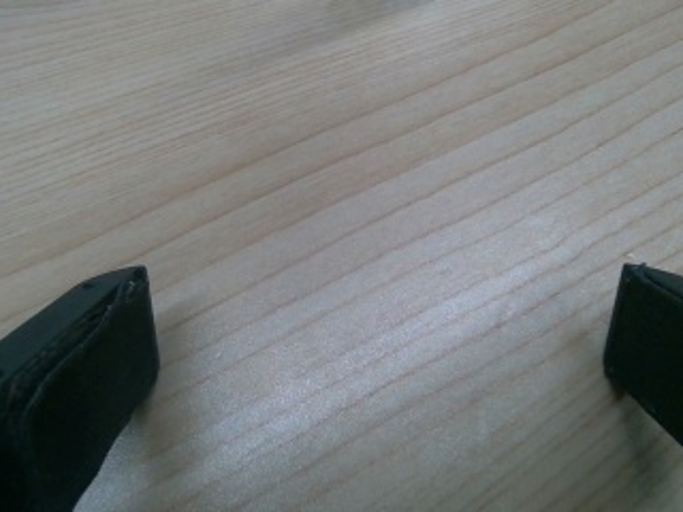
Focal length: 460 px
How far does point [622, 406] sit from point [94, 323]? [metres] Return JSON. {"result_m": 0.105}
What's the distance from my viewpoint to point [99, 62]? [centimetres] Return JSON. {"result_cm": 13.8}
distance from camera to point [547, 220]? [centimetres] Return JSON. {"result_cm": 11.9}
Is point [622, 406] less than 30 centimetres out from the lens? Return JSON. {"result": true}
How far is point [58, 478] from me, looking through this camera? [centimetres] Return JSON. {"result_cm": 6.0}
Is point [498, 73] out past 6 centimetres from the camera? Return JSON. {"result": true}
